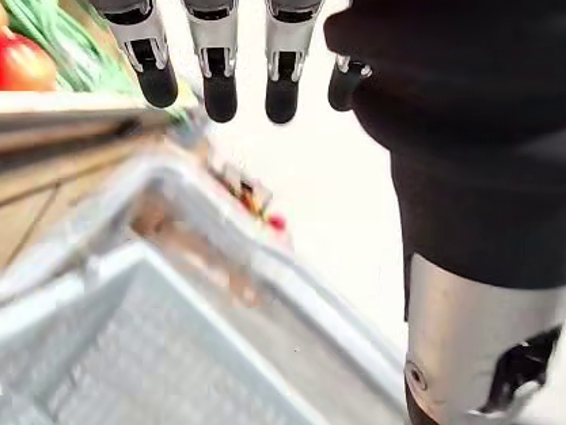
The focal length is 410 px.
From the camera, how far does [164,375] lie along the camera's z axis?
364 millimetres

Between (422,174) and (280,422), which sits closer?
(422,174)

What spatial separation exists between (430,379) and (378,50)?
0.102 metres

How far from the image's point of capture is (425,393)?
0.433 ft

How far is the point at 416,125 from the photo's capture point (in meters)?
0.072

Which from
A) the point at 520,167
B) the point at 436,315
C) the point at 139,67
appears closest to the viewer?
the point at 520,167

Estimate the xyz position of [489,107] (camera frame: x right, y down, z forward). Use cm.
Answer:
(3.1, -1.6, 6.3)

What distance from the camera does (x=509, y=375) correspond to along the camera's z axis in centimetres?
11.2

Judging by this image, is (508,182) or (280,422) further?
(280,422)

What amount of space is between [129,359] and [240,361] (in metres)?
0.101

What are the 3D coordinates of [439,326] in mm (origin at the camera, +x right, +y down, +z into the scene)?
(40, 30, 109)

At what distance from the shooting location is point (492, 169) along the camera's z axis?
69 mm

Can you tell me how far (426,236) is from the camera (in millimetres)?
95

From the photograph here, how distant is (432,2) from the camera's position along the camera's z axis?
55mm

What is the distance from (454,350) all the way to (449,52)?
84mm

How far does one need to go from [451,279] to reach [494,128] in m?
0.042

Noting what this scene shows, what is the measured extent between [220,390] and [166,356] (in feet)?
0.188

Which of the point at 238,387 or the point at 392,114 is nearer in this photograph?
the point at 392,114

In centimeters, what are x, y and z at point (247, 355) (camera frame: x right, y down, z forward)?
(-3.1, 12.6, 36.1)

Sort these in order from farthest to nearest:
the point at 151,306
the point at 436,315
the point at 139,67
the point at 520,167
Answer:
the point at 151,306 > the point at 139,67 > the point at 436,315 > the point at 520,167

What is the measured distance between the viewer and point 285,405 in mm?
365

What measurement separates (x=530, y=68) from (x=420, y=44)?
1.4 cm

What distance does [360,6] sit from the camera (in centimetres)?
6.6
